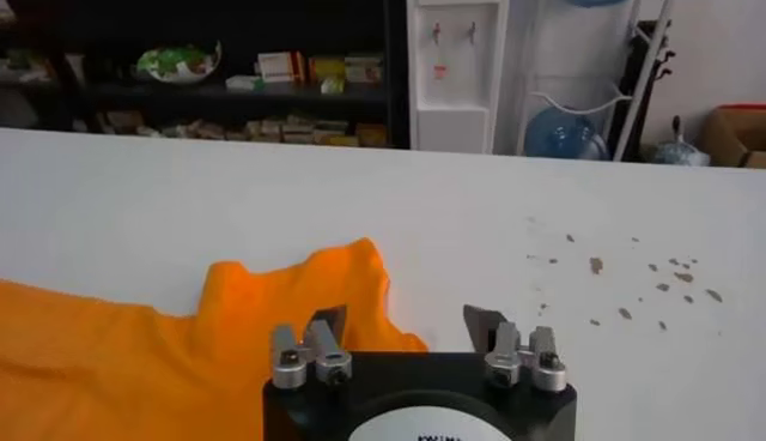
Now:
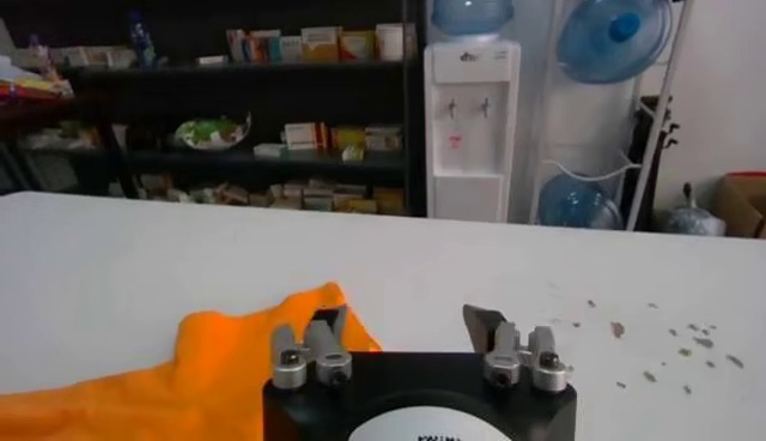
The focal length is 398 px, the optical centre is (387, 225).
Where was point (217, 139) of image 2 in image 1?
[184, 71]
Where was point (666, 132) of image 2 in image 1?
[660, 61]
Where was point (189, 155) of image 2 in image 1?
[156, 88]
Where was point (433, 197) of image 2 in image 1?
[417, 132]
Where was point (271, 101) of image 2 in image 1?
[241, 27]
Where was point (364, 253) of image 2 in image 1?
[331, 188]
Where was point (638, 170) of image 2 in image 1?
[628, 103]
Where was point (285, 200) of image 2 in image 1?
[263, 138]
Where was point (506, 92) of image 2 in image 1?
[495, 16]
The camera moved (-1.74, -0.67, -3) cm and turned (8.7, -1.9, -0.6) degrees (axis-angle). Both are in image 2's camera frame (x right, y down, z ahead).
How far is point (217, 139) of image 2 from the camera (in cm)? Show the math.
Match in image 1: (184, 71)
Lens distortion: small
With the camera's turn undone = (184, 71) rotated by (-8.7, 1.9, 0.6) degrees = (210, 137)
Shift in x = 210 - 217 = -7 px, too small to triangulate
Depth: about 166.9 cm
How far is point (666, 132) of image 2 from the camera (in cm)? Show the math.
Match in image 1: (660, 61)
Lens distortion: small
With the camera's turn undone = (660, 61) rotated by (-8.7, 1.9, 0.6) degrees = (667, 128)
Shift in y = 128 - 132 = -4 px, too small to triangulate
Depth: about 134.8 cm
